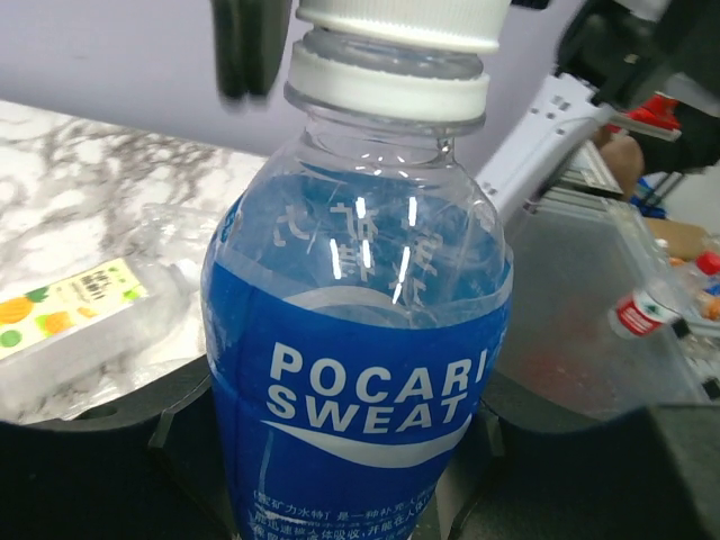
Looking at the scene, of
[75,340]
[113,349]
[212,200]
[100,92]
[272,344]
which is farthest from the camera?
[100,92]

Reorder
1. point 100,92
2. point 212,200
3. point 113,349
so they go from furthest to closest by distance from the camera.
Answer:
point 100,92, point 212,200, point 113,349

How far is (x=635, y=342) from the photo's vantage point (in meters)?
0.701

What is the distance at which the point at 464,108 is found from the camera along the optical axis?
68mm

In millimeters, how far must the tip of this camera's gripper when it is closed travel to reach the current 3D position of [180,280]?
386

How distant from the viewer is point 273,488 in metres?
0.080

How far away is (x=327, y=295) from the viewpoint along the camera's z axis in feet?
0.206

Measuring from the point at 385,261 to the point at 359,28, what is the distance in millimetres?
33

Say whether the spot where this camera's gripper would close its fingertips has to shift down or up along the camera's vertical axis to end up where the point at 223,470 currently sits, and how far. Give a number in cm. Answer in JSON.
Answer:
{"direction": "down", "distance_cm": 2.4}

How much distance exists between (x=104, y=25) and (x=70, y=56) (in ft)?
0.264

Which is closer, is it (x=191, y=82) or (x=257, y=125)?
(x=191, y=82)

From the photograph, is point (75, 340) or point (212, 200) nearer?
point (75, 340)

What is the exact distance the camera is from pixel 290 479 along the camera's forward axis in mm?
77

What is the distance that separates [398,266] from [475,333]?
1.6cm

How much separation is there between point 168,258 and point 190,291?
0.309ft

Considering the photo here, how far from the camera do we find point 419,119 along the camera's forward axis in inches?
2.63

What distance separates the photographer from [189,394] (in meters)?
0.086

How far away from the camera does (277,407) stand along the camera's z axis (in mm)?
69

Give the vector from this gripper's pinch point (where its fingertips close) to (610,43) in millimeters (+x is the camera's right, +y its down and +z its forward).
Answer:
(212, -212, 214)

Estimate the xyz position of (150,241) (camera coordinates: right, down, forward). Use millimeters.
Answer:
(-277, -44, 570)

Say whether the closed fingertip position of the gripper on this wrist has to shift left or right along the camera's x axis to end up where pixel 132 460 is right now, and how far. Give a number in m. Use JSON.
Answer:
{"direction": "left", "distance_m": 0.025}

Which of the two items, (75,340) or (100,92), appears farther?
(100,92)

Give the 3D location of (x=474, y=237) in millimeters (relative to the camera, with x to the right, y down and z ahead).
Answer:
(19, -6, 75)

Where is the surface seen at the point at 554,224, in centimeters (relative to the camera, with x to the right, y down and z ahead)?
(36.6, -9.8, 84.4)

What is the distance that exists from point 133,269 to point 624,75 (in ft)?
1.600

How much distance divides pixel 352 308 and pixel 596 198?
1028 millimetres

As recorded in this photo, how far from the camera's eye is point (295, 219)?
6.9 centimetres
